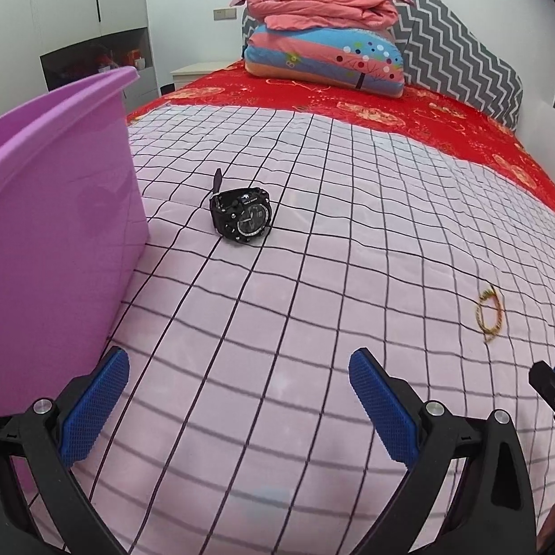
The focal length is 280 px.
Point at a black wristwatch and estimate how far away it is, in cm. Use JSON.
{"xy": [243, 217], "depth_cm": 27.9}
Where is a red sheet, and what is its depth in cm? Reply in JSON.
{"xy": [418, 111], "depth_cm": 74.1}
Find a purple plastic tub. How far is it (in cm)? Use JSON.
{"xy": [15, 251], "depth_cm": 10.5}
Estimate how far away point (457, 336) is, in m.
0.210
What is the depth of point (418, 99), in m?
0.888
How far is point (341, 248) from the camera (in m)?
0.287
